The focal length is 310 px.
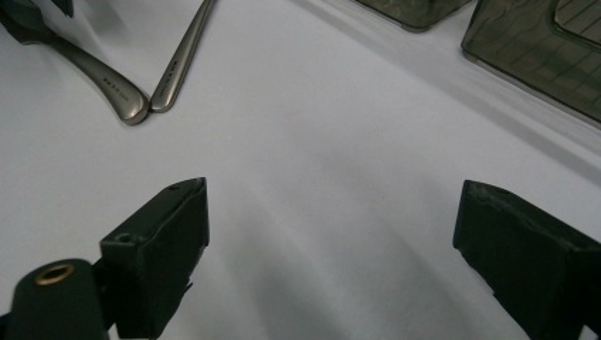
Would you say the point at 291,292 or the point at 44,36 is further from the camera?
the point at 44,36

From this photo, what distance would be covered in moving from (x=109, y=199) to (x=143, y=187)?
1.6 cm

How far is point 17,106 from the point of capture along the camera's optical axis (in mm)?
182

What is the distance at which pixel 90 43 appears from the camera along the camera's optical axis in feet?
0.70

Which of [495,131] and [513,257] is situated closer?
[513,257]

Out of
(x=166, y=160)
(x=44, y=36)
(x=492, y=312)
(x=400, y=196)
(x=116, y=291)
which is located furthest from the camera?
(x=44, y=36)

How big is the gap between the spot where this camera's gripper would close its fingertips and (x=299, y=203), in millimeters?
22

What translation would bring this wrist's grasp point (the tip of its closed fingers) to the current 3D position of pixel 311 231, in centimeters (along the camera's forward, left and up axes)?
(1.2, 0.4, -1.6)

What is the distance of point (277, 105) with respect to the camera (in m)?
0.17

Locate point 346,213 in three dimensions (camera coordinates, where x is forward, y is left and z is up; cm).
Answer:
(12.8, -1.9, -1.7)

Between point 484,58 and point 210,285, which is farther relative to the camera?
point 484,58

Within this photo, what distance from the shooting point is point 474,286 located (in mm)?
108

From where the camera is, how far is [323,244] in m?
0.12

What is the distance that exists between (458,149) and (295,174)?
2.98 inches

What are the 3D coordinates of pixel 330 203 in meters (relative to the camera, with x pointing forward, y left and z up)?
(0.131, -0.013, -0.014)

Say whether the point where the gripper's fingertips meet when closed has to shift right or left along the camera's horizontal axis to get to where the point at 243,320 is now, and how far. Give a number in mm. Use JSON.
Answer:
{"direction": "left", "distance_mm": 29}

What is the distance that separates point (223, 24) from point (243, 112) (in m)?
0.09

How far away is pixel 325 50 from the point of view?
187 millimetres

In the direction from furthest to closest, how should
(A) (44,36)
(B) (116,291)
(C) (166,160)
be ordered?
(A) (44,36)
(C) (166,160)
(B) (116,291)

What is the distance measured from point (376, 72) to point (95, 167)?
0.509ft

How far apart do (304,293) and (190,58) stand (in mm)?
155

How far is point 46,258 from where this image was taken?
127 millimetres

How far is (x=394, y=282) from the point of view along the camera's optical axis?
111 millimetres

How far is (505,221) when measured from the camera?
7.3 cm

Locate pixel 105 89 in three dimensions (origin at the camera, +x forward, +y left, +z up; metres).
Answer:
(0.179, 0.114, 0.048)

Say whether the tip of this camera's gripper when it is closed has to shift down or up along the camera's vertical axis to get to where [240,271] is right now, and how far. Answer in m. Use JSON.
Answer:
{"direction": "down", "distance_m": 0.030}

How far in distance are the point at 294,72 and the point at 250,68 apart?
2.7 centimetres
